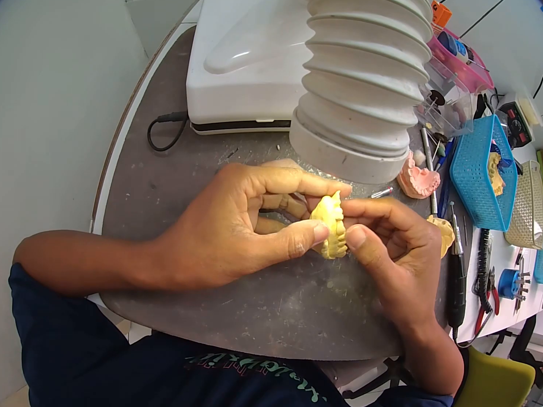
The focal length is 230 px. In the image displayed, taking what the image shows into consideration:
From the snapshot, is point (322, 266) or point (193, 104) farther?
point (322, 266)

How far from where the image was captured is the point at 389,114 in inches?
2.86

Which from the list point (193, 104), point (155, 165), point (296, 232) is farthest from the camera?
point (155, 165)

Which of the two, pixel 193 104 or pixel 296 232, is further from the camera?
pixel 193 104

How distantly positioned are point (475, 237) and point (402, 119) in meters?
0.326

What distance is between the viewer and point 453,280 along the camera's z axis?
0.695 ft

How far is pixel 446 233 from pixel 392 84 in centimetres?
23.1

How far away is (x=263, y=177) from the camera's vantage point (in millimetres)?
143

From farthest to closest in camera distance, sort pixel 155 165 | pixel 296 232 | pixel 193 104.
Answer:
pixel 155 165, pixel 193 104, pixel 296 232

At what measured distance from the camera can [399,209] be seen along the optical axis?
14.8 centimetres

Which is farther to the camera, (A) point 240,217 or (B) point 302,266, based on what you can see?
(B) point 302,266

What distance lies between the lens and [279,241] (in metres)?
0.130

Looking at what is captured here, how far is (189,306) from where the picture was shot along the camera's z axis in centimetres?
19.1

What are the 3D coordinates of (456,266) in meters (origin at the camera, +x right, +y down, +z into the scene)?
(0.244, 0.077, 0.211)

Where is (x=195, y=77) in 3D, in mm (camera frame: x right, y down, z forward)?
(-60, -102, 153)

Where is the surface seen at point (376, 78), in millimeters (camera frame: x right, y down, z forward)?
(37, -45, 65)

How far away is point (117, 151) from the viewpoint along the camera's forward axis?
20.1 centimetres

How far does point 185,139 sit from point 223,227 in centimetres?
12.9

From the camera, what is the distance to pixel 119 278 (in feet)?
0.424

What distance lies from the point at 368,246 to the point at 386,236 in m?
0.070

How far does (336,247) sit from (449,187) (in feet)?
0.693

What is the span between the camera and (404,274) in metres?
0.134

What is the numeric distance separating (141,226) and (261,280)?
0.130 m
